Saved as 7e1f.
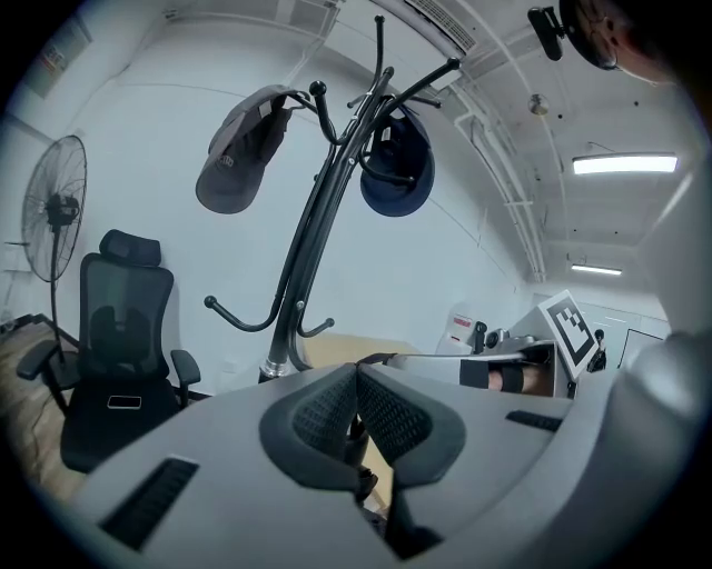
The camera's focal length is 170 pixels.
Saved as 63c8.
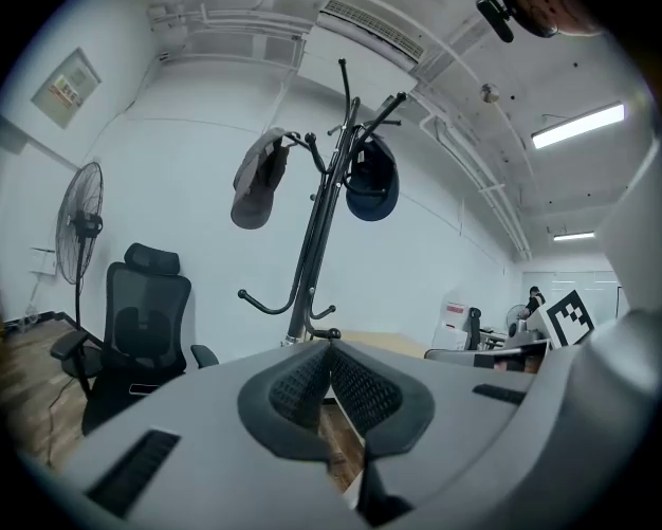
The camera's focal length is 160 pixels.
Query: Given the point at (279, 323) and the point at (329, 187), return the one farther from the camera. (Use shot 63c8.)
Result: I think the point at (279, 323).
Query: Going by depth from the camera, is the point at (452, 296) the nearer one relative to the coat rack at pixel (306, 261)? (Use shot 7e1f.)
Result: no
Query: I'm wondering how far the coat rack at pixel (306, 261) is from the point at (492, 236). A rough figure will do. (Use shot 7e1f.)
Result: It comes to 302 centimetres.
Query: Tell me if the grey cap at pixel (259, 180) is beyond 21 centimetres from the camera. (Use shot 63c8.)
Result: yes
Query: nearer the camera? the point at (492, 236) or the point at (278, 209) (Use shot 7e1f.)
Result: The point at (278, 209) sits closer.
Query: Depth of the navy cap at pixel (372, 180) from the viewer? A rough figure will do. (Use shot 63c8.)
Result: 44 centimetres from the camera.
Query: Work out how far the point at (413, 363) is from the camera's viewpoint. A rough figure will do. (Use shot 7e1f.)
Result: Somewhere near 11 centimetres.
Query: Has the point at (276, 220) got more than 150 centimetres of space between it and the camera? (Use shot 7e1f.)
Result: no
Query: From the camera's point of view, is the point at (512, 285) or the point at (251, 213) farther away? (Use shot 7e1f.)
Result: The point at (512, 285) lies farther out.
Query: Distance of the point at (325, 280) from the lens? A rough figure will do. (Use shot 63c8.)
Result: It's about 124 centimetres away.
